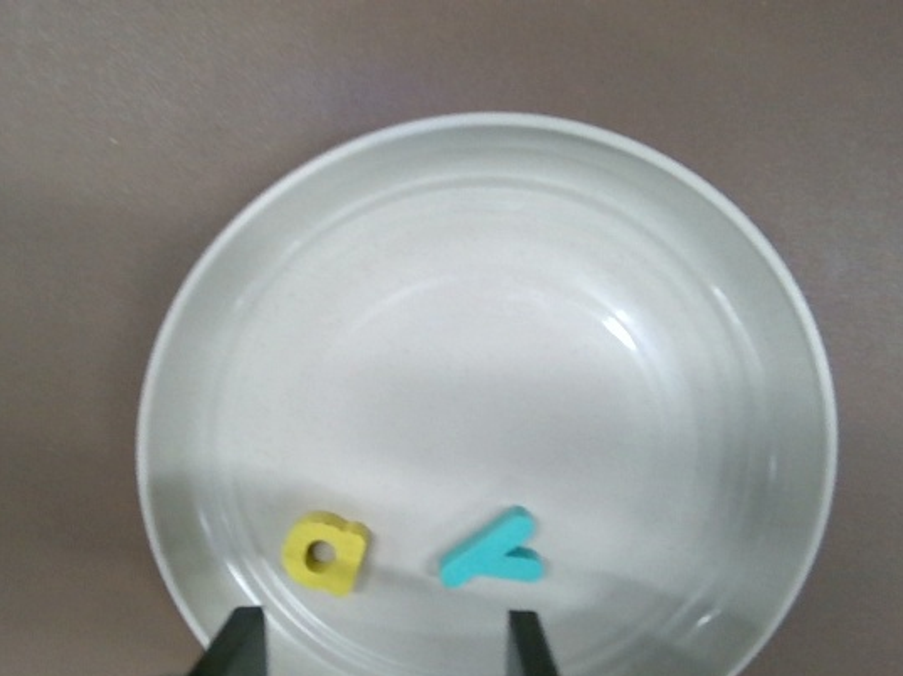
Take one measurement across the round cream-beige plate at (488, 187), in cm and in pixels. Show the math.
Actual size ≈ 19.5 cm
Edges: (151, 549), (817, 327)
Apparent size = √((817 - 151)² + (549 - 327)²) = 702 px
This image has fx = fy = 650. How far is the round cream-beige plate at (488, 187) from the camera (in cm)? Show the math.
Depth = focal length · actual size / apparent size = 650 · 19.5 / 702 = 18.1 cm
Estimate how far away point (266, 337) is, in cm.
19.0
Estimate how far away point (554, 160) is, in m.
0.17
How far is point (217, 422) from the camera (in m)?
0.19
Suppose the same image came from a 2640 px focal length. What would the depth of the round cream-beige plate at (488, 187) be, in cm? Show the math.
Depth = focal length · actual size / apparent size = 2640 · 19.5 / 702 = 73.3 cm
